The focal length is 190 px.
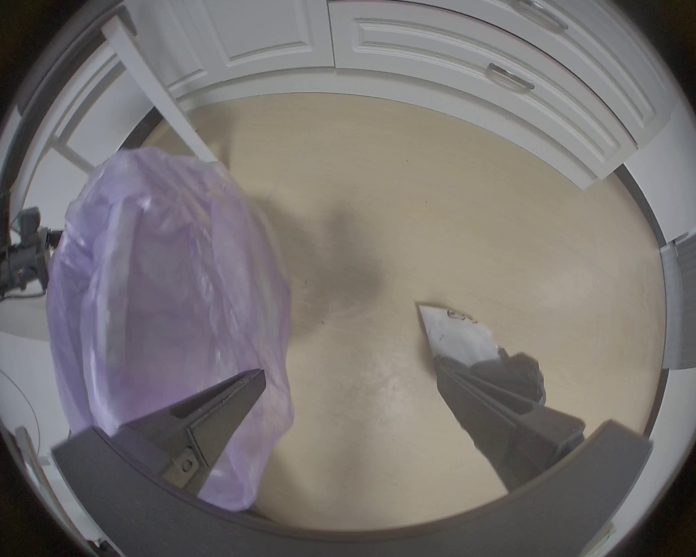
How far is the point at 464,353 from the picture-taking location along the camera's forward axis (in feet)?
0.591

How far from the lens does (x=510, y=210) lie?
0.941 ft

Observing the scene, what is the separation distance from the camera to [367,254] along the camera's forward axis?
0.286m

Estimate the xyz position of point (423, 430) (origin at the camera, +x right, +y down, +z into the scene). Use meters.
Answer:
(0.114, 0.226, 0.222)

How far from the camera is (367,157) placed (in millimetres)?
329

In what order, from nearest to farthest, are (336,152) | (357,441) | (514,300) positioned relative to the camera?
1. (357,441)
2. (514,300)
3. (336,152)

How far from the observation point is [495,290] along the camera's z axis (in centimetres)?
25.9

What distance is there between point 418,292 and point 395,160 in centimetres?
25.7

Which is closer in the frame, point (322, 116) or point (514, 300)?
point (514, 300)

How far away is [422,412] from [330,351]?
164 mm

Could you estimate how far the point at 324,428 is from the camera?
0.762ft

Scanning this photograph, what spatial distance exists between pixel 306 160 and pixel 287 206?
0.115 meters

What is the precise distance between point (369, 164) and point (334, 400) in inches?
16.00

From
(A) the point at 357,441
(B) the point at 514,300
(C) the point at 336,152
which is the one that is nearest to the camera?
(A) the point at 357,441

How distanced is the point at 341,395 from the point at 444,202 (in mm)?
355

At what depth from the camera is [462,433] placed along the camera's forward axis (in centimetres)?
21.4

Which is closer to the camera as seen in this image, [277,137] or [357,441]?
[357,441]

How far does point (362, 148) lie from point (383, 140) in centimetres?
5.4

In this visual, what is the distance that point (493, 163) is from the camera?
1.029 ft

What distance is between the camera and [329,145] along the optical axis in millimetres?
343

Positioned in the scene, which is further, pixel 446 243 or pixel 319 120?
pixel 319 120

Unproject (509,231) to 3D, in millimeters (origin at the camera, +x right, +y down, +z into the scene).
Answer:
(304, -89, 278)

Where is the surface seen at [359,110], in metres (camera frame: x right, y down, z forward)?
(0.031, -0.419, 0.369)
